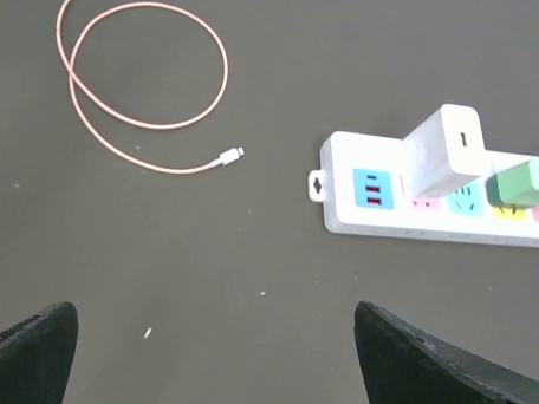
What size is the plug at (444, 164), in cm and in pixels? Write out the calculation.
Real span ~ 6.0 cm
Edge pixels: (432, 114), (452, 192)
Span in the image = sqrt((452 - 432)**2 + (192 - 114)**2) = 81 px
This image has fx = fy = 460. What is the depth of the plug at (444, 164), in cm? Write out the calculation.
Distance from the camera = focal length * real span / span in the image = 460 * 6.0 / 81 = 34.1 cm
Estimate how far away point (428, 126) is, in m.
0.343
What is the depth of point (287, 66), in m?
0.416
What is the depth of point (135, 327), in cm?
32.2
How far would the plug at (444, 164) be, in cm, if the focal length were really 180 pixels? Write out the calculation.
Distance from the camera = focal length * real span / span in the image = 180 * 6.0 / 81 = 13.3 cm
